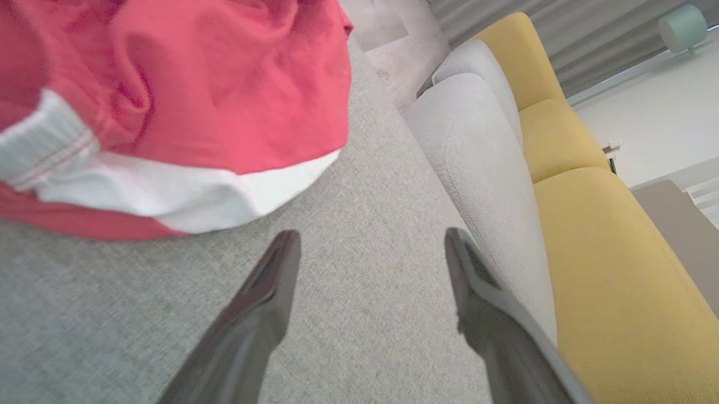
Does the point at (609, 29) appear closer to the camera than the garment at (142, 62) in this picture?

no

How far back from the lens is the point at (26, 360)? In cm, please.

Along the camera's viewing axis, the point at (26, 360) is 9.2 centimeters out.

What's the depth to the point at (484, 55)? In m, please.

The camera is separated from the point at (484, 55) by 2.061 meters.

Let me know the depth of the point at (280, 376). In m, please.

The estimated depth of the point at (280, 376) from the camera is 0.144 meters.

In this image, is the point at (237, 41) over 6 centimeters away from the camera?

yes

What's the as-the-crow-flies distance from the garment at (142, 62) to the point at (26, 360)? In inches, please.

Straight-line distance, the garment at (142, 62) to the point at (26, 360): 3.4 inches.

